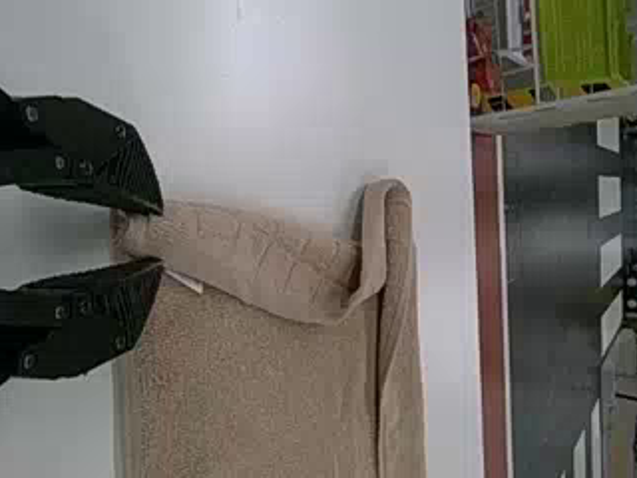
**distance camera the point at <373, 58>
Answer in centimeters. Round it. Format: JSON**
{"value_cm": 38}

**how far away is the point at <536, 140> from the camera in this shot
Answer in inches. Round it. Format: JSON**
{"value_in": 142}

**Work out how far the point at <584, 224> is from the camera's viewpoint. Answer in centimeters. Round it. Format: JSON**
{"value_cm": 499}

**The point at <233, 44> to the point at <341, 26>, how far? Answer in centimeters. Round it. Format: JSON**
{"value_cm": 11}

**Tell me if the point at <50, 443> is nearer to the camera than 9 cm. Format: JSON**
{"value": false}

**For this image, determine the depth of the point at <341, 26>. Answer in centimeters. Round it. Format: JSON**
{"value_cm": 35}

